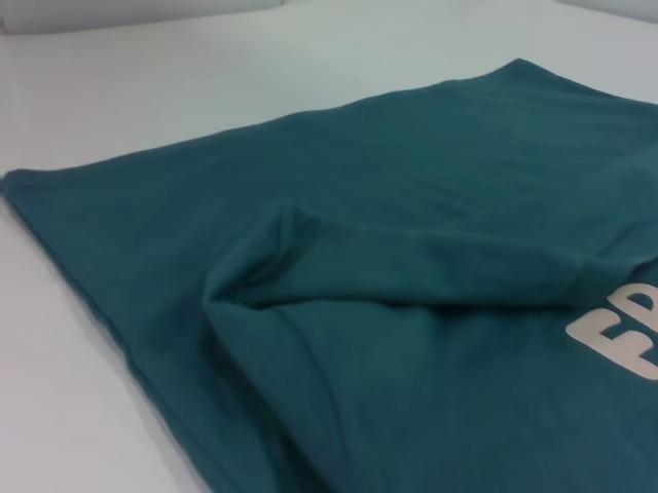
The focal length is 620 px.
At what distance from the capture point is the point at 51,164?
467 millimetres

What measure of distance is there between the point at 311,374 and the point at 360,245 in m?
0.111

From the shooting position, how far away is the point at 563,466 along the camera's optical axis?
23.6 cm

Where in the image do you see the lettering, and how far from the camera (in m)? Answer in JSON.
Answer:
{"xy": [610, 345], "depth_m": 0.296}

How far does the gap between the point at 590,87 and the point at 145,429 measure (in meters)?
0.538

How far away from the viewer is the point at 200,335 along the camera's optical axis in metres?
0.298

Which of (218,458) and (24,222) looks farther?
(24,222)

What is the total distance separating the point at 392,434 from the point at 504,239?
0.168m

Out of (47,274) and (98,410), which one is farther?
(47,274)

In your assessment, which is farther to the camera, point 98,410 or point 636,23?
point 636,23

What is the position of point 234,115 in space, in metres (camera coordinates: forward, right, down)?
(0.558, -0.078, -0.121)

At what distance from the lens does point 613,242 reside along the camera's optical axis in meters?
0.371

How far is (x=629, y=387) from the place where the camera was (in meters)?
0.273

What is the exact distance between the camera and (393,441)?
0.244 metres

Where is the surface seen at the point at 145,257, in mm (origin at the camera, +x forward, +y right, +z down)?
(356, -100, 4)

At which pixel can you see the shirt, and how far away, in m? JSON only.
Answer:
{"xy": [411, 205], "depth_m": 0.411}

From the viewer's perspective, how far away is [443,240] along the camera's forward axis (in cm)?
37.1

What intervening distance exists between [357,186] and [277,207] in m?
0.063

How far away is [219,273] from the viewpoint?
1.074 ft
